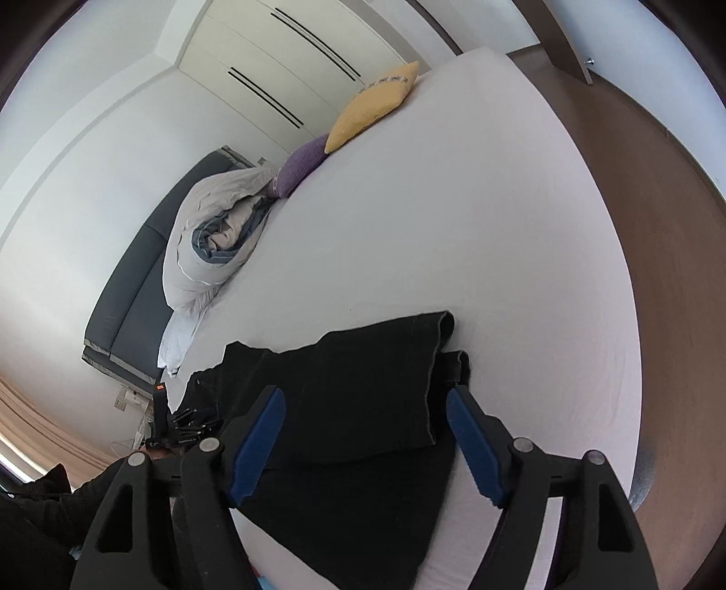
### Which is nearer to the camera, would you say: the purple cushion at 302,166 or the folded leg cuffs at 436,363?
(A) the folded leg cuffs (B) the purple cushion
(A)

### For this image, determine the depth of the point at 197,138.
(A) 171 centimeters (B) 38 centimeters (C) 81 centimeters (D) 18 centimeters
(A)

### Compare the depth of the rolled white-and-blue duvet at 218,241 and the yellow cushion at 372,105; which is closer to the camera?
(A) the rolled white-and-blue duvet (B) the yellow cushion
(B)

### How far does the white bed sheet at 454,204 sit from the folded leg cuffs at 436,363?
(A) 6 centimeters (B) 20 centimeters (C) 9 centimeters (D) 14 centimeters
(B)

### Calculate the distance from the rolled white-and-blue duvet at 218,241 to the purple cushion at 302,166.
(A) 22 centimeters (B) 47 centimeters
(B)

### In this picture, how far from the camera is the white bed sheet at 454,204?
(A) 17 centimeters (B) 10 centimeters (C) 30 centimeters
(C)

